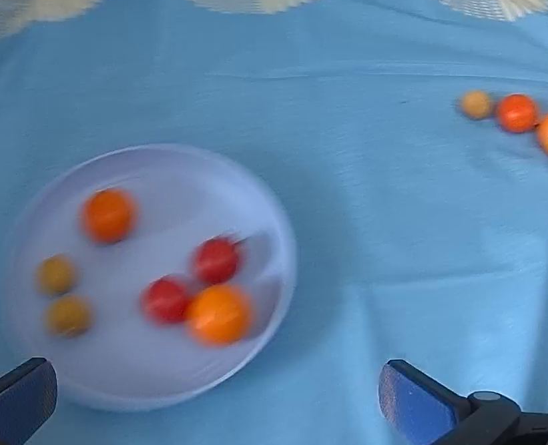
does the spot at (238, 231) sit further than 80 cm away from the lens no
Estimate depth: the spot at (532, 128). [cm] 41.7 cm
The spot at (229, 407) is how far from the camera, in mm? 283 mm
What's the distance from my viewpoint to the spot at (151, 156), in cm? 36.1 cm
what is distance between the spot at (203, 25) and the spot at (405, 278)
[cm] 32.4 cm
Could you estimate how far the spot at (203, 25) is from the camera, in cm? 48.0 cm
